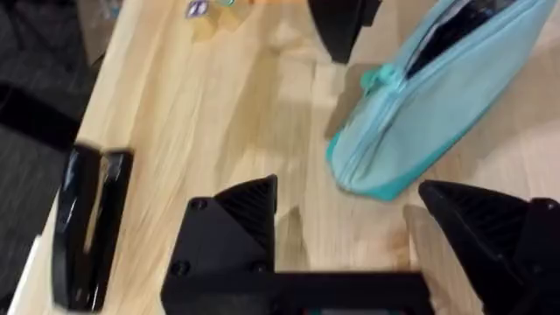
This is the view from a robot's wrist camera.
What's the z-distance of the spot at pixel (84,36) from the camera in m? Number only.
1.857
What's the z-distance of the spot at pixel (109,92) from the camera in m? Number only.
0.446
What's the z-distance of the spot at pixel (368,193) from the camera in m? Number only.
0.277
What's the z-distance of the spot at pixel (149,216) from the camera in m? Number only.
0.352
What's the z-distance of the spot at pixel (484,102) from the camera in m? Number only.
0.262
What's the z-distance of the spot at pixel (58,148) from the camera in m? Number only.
1.300
